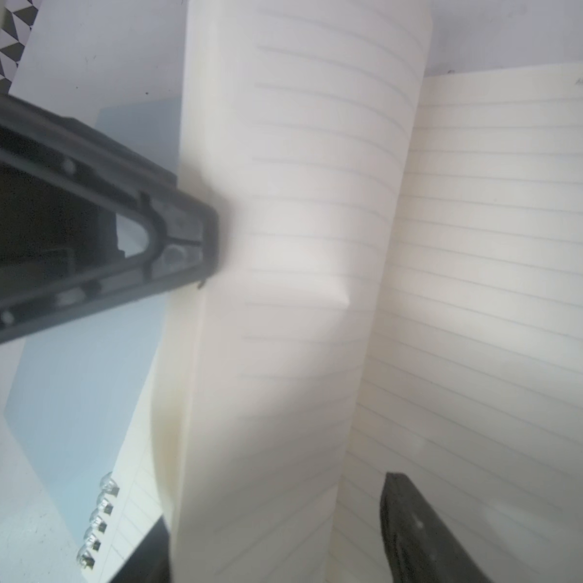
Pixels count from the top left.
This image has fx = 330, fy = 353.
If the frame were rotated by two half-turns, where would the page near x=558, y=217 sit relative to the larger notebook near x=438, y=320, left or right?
Right.
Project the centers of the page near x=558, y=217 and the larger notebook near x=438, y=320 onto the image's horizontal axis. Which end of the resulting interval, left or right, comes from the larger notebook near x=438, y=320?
Left.
